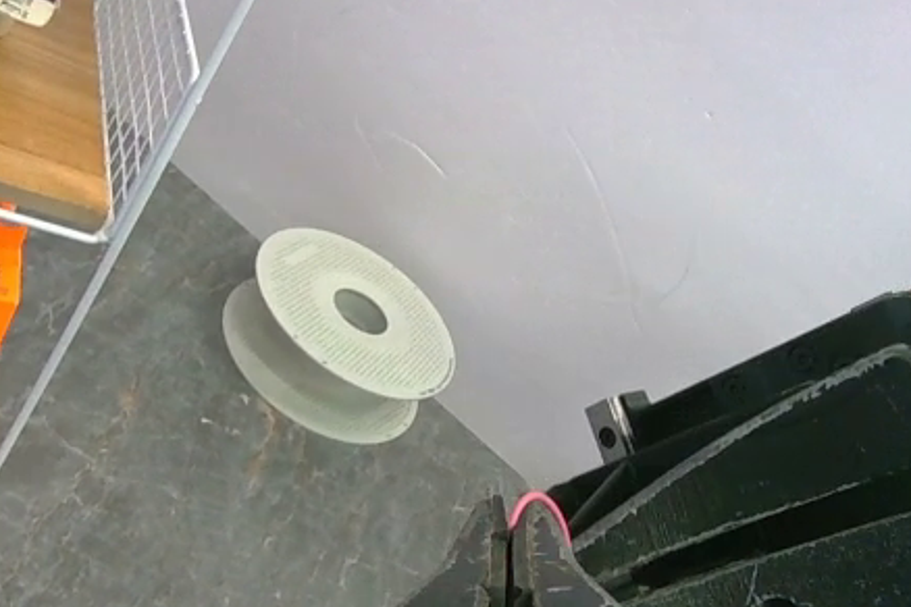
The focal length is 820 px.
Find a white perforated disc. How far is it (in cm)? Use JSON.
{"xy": [335, 298], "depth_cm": 72.2}
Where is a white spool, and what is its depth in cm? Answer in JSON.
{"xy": [335, 339], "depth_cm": 67.0}
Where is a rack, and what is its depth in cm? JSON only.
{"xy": [86, 179], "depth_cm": 31.4}
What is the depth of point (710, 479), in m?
0.160
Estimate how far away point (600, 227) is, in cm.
76.0
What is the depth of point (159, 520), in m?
0.536
